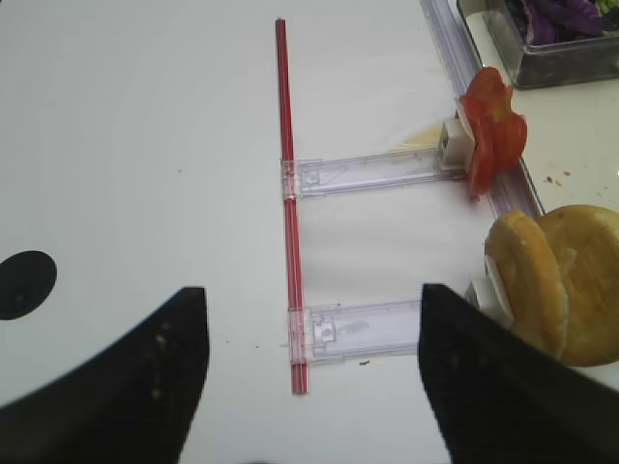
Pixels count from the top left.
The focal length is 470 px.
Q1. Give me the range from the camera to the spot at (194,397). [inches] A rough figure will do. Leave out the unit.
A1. 4

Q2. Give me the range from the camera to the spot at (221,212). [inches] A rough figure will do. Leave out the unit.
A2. 16

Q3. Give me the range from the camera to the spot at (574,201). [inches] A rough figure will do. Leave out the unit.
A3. 14

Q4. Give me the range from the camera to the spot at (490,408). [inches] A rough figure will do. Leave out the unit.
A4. 3

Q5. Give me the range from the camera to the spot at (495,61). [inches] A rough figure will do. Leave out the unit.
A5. 18

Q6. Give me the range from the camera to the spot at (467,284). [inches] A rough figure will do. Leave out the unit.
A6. 13

